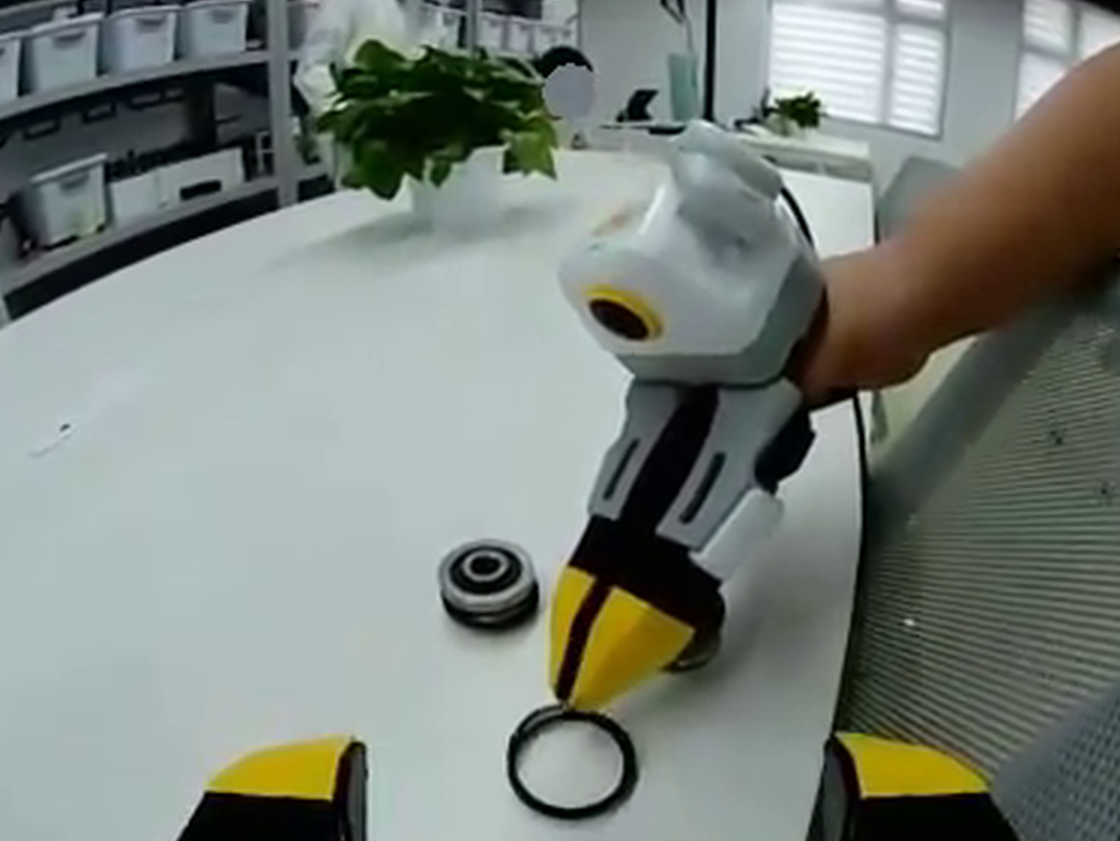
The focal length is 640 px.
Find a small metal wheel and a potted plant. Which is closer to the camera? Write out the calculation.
Small metal wheel: at (486, 579), depth ≈ 25.9 cm
Potted plant: at (438, 118), depth ≈ 76.0 cm
Comparison: 25.9 < 76.0
Answer: small metal wheel
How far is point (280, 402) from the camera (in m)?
0.426
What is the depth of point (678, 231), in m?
0.188
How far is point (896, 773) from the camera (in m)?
0.089
